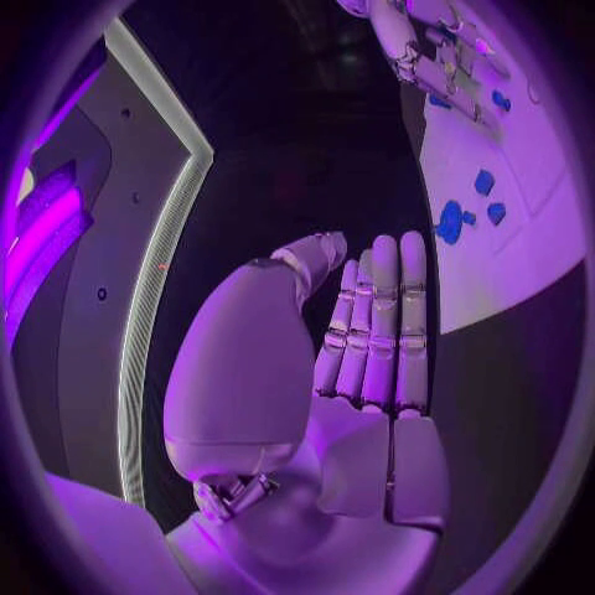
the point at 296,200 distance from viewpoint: 85.5 centimeters.
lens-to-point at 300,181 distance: 87.0 centimeters.
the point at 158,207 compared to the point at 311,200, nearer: The point at 311,200.
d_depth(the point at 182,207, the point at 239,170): 22.4 centimeters.
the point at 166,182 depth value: 118.6 centimeters.
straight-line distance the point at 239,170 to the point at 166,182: 80.1 centimeters.
